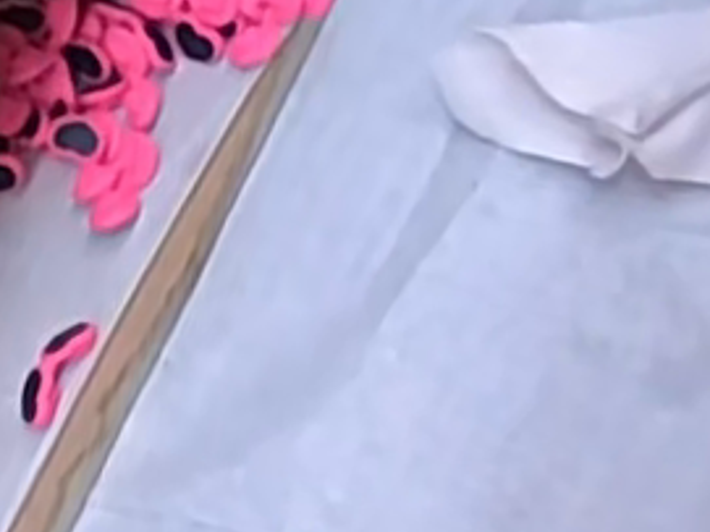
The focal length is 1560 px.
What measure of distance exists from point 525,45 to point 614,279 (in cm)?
5.7

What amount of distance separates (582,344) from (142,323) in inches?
3.70

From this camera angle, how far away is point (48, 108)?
0.350m

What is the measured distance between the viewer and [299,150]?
359 mm

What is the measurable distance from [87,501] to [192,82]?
0.095 m

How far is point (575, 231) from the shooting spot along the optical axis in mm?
345

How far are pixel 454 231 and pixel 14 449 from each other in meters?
0.103

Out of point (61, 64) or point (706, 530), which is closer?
point (706, 530)

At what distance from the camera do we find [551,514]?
32.2 cm

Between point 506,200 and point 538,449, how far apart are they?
0.187 feet

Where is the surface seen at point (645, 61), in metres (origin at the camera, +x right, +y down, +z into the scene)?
(0.066, -0.046, 0.349)

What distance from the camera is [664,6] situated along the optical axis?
0.358 meters

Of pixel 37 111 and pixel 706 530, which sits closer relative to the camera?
pixel 706 530

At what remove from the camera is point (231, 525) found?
1.081 feet

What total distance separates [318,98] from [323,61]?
0.034 ft

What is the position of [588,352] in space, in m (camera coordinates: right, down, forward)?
(0.050, 0.019, 0.335)

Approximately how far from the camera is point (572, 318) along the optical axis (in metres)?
0.338

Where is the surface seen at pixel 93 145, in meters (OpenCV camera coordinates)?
(-0.056, -0.026, 0.346)

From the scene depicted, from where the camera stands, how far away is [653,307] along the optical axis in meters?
0.337

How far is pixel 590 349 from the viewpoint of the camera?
0.335m

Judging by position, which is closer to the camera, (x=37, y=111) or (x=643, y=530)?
(x=643, y=530)
